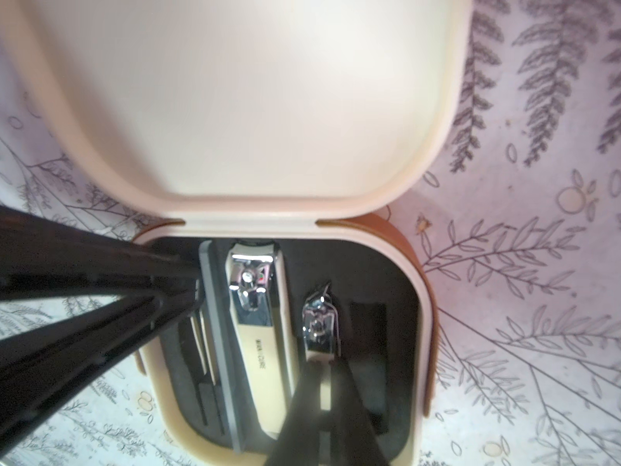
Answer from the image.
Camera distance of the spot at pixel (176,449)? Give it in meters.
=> 0.157 metres.
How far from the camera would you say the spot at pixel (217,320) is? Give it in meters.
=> 0.100 metres.
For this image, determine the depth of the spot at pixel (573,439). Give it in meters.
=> 0.097 metres.
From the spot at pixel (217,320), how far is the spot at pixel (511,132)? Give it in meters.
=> 0.112 metres.
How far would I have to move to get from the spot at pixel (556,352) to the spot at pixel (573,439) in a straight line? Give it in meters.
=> 0.040 metres.
